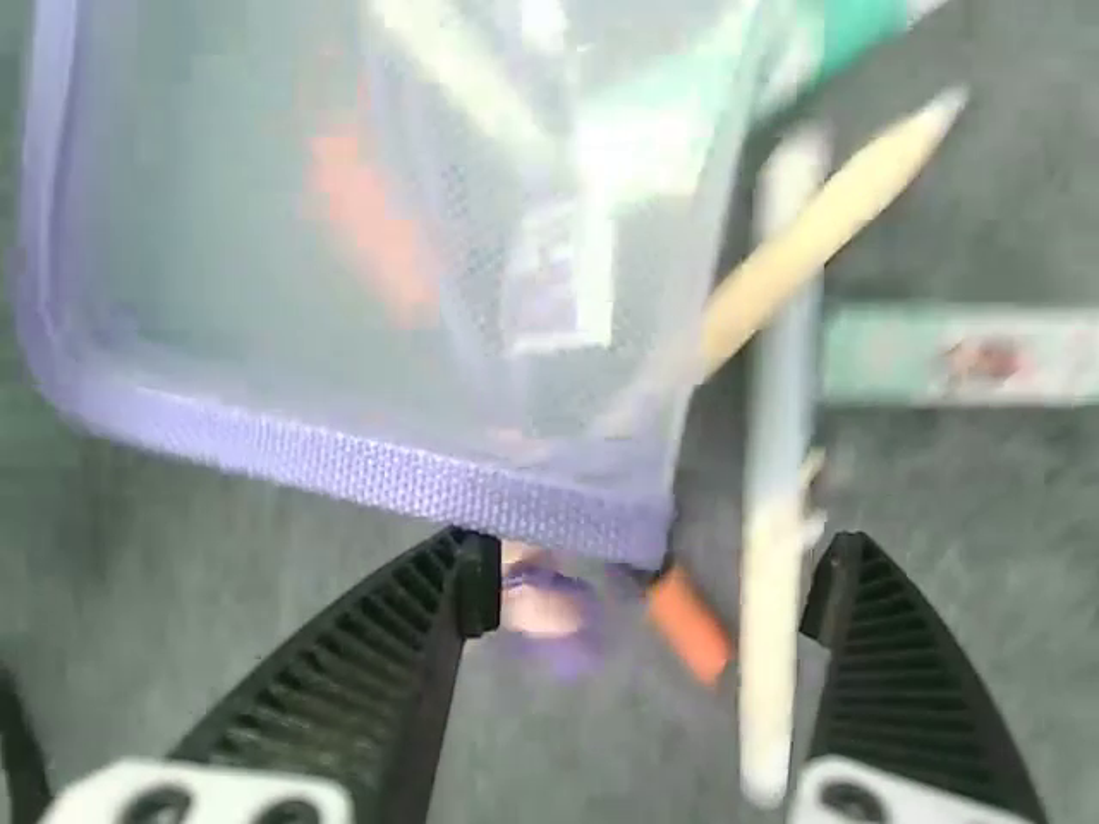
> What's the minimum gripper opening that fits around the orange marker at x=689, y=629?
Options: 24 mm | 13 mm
13 mm
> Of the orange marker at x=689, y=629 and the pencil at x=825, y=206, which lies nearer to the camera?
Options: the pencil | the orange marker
the pencil
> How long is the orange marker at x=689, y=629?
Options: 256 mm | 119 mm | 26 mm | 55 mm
26 mm
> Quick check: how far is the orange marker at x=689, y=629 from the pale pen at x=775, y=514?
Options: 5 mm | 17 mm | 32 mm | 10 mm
32 mm
